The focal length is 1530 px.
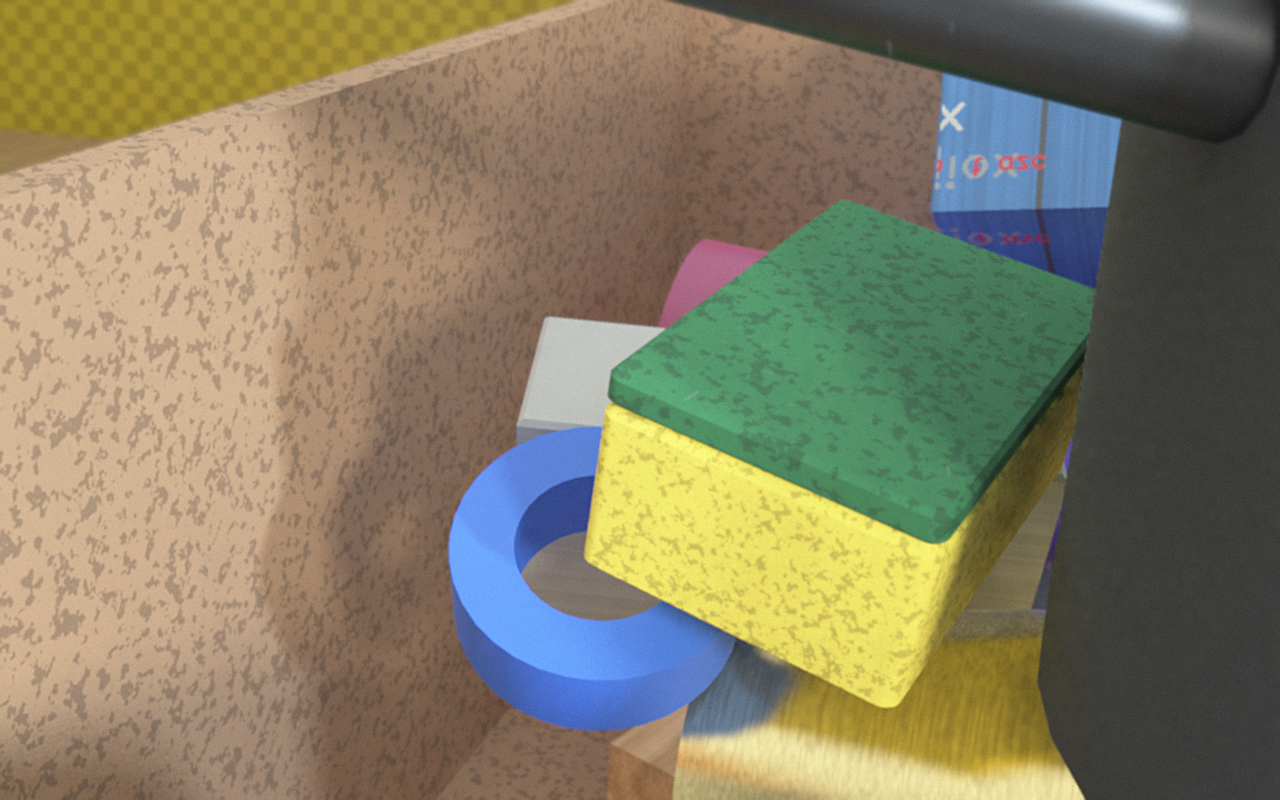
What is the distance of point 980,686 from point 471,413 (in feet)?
0.641

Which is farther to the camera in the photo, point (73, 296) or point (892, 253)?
point (892, 253)

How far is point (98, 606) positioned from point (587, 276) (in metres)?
0.243

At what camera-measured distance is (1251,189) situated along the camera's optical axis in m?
0.171

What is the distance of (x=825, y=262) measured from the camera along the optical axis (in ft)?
0.913

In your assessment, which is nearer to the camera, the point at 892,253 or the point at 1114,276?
the point at 1114,276

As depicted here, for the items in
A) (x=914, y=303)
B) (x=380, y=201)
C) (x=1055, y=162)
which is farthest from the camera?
(x=1055, y=162)

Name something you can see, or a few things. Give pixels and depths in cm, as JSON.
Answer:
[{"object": "sponge", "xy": [841, 443], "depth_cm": 22.8}]

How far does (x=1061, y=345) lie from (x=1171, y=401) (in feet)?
0.250

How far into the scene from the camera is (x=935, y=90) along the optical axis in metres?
0.533

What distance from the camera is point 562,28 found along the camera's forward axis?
43.8cm

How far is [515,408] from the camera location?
456 mm

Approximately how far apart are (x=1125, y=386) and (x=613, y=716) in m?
0.116

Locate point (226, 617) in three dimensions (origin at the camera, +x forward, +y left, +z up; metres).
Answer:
(0.322, 0.087, -0.046)

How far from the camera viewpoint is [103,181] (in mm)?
260

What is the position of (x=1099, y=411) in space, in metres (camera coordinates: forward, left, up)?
(0.212, -0.064, -0.002)

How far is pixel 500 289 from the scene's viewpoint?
42.9 cm

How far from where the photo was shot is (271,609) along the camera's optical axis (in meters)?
0.339
